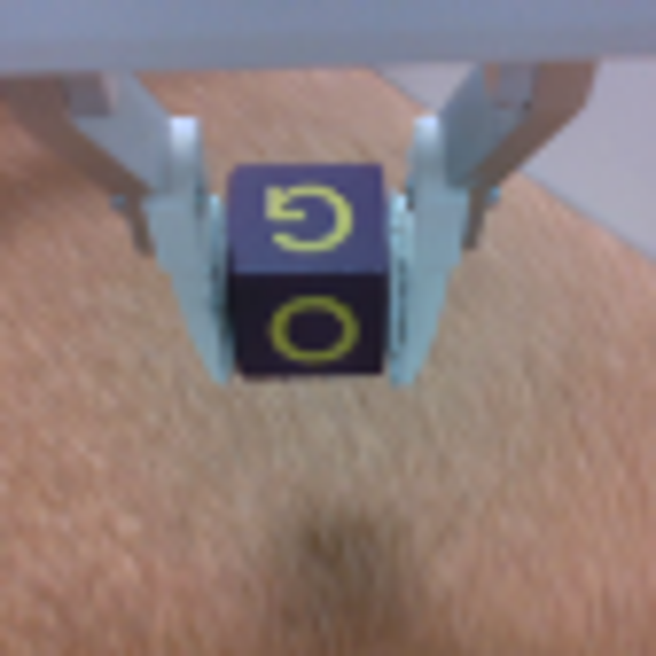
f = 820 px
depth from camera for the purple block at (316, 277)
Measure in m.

roughly 0.183 meters

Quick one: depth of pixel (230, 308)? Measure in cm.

roughly 18.8 centimeters

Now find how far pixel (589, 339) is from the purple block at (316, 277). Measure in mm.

roughly 124 millimeters

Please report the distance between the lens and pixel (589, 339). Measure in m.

roughly 0.269 meters

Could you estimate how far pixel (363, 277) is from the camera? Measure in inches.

roughly 7.2 inches

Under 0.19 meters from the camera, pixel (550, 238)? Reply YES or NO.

NO

